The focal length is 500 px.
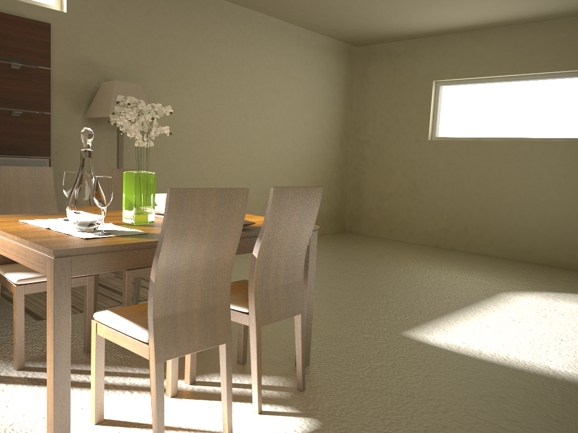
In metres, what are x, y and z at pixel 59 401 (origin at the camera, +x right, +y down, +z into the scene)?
(-0.81, 0.65, 1.76)

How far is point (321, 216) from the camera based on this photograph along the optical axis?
782cm

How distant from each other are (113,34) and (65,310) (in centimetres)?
406

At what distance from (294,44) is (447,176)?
9.27 feet

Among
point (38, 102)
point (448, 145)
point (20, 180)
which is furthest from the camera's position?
point (448, 145)

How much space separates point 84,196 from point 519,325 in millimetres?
3209

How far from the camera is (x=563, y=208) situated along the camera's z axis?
20.0 feet

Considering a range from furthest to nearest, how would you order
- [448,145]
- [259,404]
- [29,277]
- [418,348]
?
1. [448,145]
2. [418,348]
3. [29,277]
4. [259,404]

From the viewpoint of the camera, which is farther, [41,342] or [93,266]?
[41,342]

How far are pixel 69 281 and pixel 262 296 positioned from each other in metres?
0.83

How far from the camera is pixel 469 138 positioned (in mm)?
6931

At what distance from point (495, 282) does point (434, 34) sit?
3719 millimetres

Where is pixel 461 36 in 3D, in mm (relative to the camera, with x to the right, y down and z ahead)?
(2358, -2466, 6845)

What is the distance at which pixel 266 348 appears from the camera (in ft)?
9.88

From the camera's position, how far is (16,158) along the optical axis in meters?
4.14

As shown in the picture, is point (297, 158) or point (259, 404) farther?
point (297, 158)

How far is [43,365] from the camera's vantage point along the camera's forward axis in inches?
103

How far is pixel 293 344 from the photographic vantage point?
3099mm

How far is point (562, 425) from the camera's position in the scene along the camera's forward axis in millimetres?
2276

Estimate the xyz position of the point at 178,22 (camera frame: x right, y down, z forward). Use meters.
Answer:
(-1.23, -2.16, 5.56)

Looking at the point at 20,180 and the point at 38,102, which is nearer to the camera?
the point at 20,180

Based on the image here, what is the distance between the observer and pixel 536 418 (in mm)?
2332

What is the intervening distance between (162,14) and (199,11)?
1.66 ft
